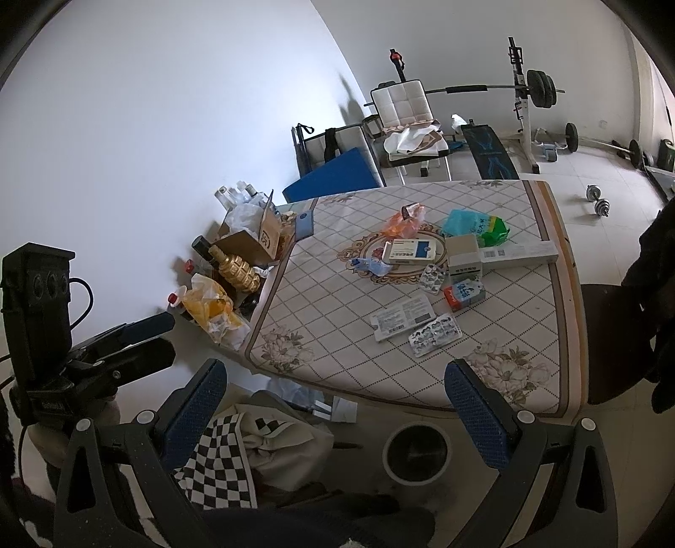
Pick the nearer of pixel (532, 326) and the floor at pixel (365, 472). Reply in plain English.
I'd say pixel (532, 326).
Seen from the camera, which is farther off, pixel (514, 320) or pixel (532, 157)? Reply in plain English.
The more distant is pixel (532, 157).
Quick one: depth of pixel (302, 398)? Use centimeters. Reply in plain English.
Approximately 118.9 cm.
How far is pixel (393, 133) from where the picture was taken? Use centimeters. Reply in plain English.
Looks like 156.3 cm.
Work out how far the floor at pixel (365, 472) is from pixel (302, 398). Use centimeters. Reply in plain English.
Looks like 48.1 cm.
